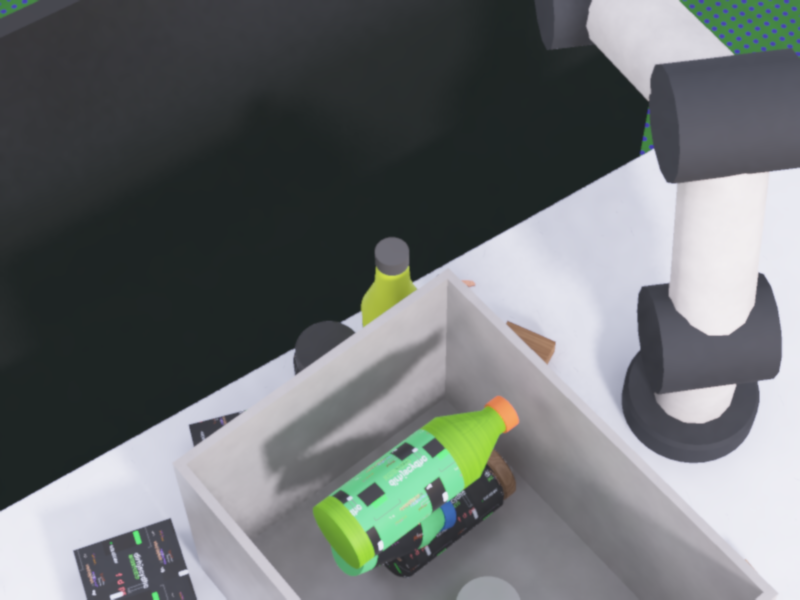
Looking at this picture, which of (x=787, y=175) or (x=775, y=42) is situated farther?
(x=775, y=42)

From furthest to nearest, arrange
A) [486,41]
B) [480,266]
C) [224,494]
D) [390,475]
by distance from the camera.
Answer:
[486,41]
[480,266]
[224,494]
[390,475]

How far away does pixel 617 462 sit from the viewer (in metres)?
1.410

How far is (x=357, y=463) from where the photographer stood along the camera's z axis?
162.8cm

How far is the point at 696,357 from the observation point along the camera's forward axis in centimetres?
149.7

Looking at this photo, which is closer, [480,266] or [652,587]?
[652,587]

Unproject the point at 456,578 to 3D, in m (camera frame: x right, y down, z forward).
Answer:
(0.053, 0.259, 1.563)

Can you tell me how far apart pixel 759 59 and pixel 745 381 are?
1.061ft

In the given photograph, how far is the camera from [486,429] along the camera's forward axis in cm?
142.8

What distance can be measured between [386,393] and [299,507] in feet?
0.475

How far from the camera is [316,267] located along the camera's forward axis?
2.026m

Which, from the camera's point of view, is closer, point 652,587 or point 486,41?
point 652,587

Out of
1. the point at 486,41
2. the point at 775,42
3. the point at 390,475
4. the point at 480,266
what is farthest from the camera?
the point at 775,42

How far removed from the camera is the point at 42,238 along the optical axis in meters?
1.681

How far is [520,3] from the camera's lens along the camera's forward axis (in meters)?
1.858

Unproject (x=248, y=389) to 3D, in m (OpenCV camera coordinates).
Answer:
(-0.151, 0.089, 1.677)

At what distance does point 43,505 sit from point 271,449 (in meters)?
0.272

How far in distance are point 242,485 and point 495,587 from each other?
0.247m

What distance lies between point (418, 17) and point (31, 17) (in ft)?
1.522

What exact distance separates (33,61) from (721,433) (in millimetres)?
726

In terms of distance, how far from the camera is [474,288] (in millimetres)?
1738

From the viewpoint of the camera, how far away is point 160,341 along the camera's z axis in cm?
194.8

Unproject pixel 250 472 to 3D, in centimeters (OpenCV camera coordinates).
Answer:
(-13.2, 15.2, 148.3)
